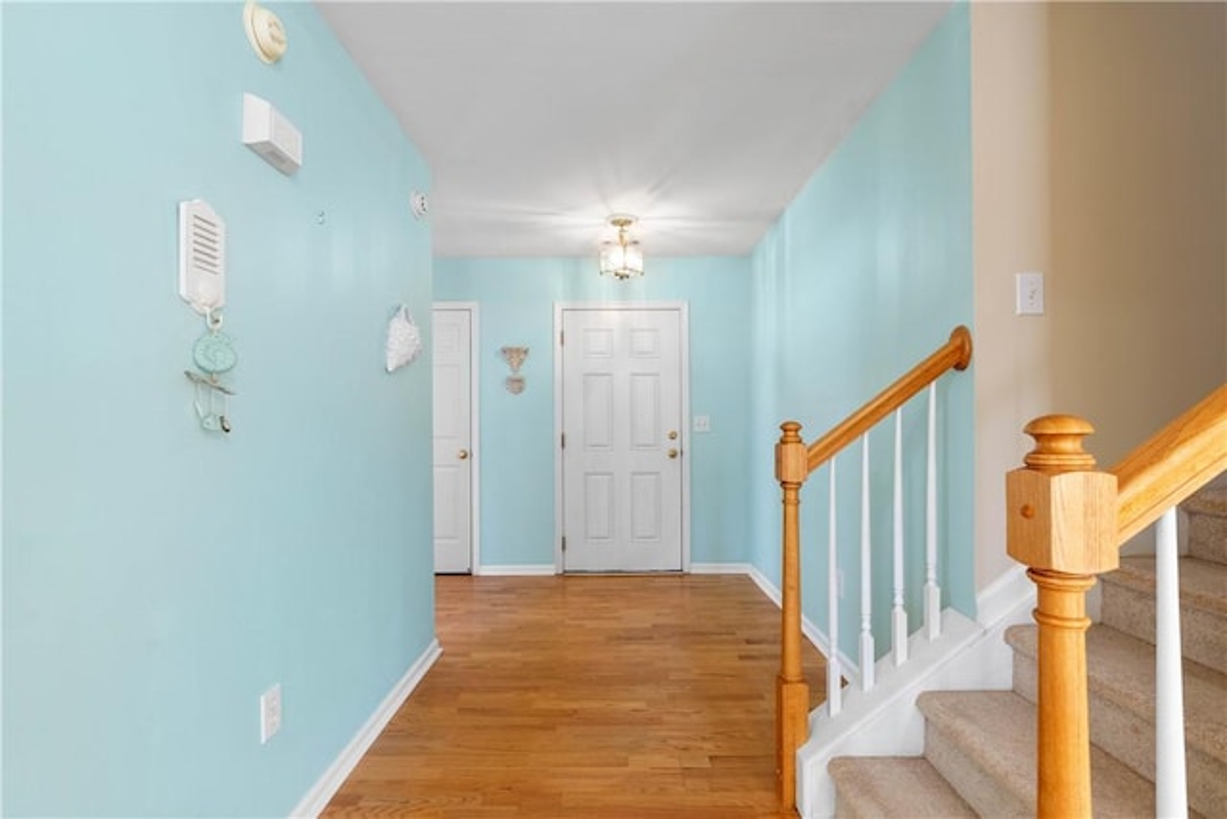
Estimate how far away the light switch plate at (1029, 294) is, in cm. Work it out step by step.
Edge pixels: (1029, 272), (1029, 315)
True size ≈ 11.9 cm
Size in the image = 315 - 272 = 43 px
Focal length ≈ 660 px
Depth = focal length · true size / size in the image = 660 · 11.9 / 43 = 182.7 cm
